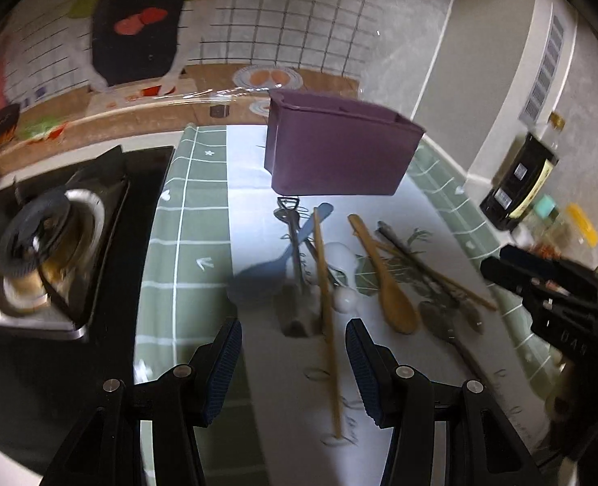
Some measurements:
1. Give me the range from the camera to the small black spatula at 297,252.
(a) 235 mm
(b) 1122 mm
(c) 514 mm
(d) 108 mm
a
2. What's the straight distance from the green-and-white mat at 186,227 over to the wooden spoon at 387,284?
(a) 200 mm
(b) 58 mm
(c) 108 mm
a
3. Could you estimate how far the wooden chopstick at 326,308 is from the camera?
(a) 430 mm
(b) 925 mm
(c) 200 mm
c
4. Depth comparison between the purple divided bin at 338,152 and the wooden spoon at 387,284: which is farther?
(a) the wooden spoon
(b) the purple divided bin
b
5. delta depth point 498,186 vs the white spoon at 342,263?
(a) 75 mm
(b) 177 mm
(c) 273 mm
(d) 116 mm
d
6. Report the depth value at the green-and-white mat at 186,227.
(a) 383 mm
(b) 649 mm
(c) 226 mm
c
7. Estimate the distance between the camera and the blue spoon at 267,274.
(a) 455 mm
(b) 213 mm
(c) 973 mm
b
